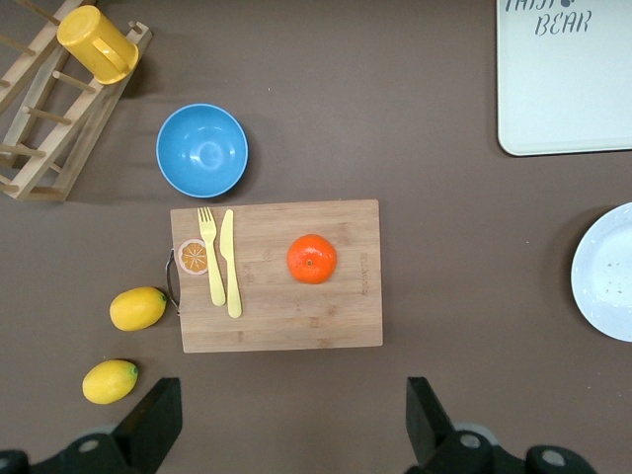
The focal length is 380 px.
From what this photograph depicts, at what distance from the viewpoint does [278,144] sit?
1.976 feet

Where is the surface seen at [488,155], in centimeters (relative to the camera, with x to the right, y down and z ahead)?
(26.5, -13.4, 59.6)

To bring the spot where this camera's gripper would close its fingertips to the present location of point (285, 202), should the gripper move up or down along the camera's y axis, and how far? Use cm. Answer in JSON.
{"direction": "up", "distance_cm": 12.3}

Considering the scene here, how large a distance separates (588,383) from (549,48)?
1.779 feet

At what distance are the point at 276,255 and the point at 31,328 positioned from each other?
0.444 m

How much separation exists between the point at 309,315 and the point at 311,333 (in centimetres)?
3.0

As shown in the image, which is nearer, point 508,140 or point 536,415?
point 508,140

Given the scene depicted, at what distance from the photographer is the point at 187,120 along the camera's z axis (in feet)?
1.859

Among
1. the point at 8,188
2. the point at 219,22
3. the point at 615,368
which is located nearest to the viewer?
the point at 8,188

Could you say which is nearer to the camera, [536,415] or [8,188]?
[8,188]

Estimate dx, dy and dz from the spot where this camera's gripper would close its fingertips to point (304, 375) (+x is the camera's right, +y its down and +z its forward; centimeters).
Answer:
(-1.4, 16.4, 47.8)

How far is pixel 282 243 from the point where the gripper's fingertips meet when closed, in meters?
0.444

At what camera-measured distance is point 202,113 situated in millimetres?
563

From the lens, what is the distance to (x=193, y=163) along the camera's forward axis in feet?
1.939

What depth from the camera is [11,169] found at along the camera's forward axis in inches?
24.10

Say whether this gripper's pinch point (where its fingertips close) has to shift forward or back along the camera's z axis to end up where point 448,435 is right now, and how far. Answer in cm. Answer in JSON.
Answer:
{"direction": "back", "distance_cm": 5.3}

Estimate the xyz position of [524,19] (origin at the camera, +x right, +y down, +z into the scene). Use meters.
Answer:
(0.311, -0.335, 0.572)

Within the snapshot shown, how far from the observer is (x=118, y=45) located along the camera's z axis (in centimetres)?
51.0

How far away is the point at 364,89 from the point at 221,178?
0.855 feet

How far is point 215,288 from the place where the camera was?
612 millimetres

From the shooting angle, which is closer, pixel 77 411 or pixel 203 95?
pixel 203 95

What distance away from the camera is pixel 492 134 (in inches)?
23.35

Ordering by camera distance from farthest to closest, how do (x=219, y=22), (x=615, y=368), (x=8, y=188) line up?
(x=615, y=368) > (x=219, y=22) > (x=8, y=188)

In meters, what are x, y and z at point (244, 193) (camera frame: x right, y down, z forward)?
(-0.119, -0.077, 0.612)

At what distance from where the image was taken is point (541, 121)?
0.586 metres

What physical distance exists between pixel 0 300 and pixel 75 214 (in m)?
0.201

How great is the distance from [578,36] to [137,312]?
31.13 inches
